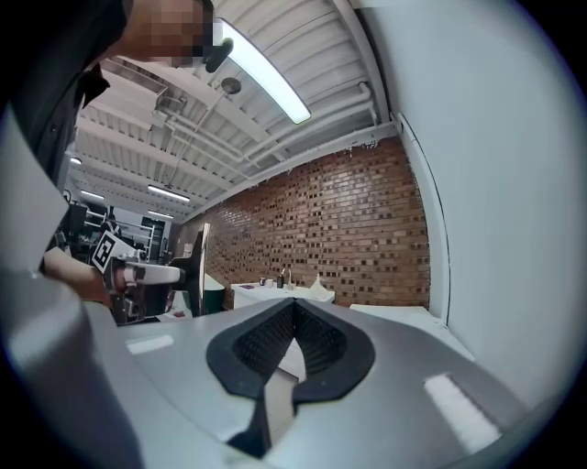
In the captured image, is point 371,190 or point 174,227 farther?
point 174,227

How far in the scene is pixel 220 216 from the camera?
3114 mm

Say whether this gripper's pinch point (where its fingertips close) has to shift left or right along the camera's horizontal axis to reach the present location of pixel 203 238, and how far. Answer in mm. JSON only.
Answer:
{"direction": "left", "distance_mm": 164}

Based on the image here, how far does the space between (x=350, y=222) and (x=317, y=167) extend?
2.915ft

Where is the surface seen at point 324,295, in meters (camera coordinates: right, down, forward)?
(0.253, 0.596, 1.196)

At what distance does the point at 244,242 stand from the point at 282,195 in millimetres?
1022

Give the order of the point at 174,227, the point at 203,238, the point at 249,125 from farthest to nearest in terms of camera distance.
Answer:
the point at 174,227, the point at 249,125, the point at 203,238

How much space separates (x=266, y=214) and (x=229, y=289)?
4.993 ft

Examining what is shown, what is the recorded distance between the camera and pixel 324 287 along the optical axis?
1.336 meters

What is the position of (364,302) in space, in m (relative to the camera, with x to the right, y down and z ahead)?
(0.603, 0.643, 1.085)

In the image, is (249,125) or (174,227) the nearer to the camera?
(249,125)

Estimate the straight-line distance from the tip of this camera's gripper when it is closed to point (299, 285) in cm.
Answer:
150.4

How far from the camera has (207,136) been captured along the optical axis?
1764 millimetres

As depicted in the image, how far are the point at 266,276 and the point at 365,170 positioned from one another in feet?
5.809

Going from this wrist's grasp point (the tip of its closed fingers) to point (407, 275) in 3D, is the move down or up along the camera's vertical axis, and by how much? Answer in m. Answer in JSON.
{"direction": "down", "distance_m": 0.316}

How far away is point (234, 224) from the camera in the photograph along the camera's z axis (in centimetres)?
261.5

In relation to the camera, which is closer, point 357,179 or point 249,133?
point 357,179

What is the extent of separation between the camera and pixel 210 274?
2849mm

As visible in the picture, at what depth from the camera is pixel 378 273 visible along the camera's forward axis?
1083 millimetres

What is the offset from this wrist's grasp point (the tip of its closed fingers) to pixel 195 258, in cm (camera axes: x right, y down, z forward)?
(-17.0, -0.3, 10.4)

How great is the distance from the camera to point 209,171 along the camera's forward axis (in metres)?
2.798

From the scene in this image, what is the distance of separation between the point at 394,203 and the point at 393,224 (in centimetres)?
20.2

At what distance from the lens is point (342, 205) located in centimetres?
141.7

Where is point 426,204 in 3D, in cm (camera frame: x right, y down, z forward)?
(106.3, -21.2, 89.2)

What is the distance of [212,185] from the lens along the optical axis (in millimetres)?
3459

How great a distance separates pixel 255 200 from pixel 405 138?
227.3cm

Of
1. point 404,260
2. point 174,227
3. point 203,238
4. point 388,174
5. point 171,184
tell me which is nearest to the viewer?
point 203,238
